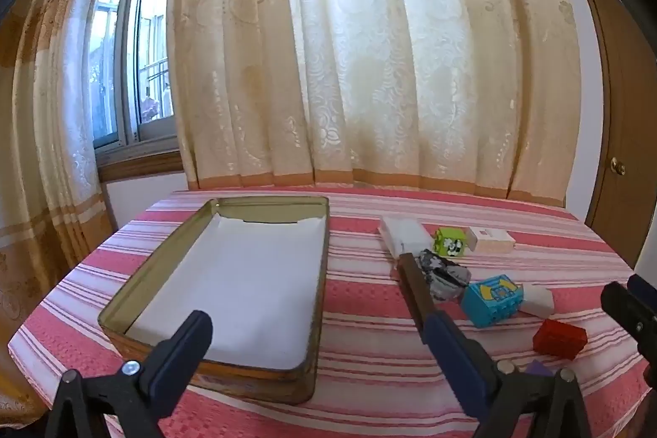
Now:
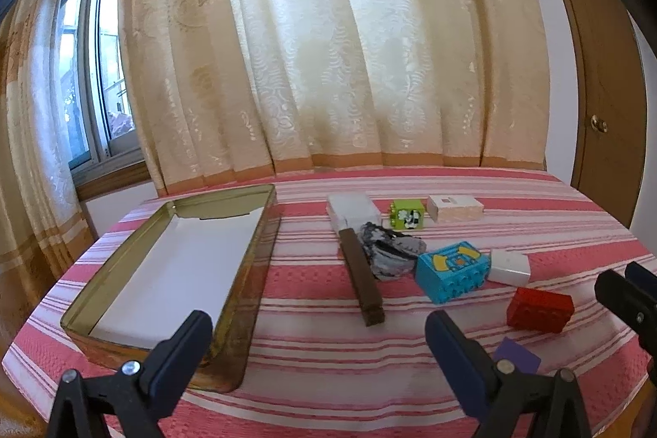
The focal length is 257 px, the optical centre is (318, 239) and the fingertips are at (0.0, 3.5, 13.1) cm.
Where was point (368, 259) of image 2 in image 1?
[426, 283]
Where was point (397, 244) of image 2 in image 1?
[451, 272]
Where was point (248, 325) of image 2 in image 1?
[317, 338]
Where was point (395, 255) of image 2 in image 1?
[449, 282]
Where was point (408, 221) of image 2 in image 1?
[451, 249]
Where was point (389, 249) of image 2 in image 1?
[445, 276]
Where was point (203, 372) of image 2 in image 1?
[277, 384]
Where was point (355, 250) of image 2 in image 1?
[416, 275]
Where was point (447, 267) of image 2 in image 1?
[492, 297]
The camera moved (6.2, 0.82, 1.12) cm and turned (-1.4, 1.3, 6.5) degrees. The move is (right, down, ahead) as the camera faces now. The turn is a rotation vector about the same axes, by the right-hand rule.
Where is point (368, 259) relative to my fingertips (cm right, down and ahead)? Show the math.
Match in image 1: (426, 283)
Lens distortion: too large to triangulate
Depth ≈ 23.9 cm
Right of the camera = (x - centre x) * depth / focal length = (368 - 318) * 23.9 / 257 = 4.6 cm
Down from the camera = (y - centre y) * depth / focal length = (259 - 239) * 23.9 / 257 = 1.9 cm
Offset = (right, down, depth) - fingertips = (4.6, 1.9, 23.9) - (0.0, 3.5, 13.1) = (4.6, -1.6, 10.8) cm
Between the fingers? no
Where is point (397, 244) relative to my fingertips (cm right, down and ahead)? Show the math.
Match in image 1: (451, 272)
Lens distortion: too large to triangulate
Depth ≈ 23.7 cm
Right of the camera ≈ 7.6 cm
Down from the camera ≈ 0.4 cm
Offset = (right, down, depth) - fingertips = (7.6, 0.4, 23.7) - (0.0, 3.5, 13.1) = (7.6, -3.1, 10.6) cm
Between the fingers? no
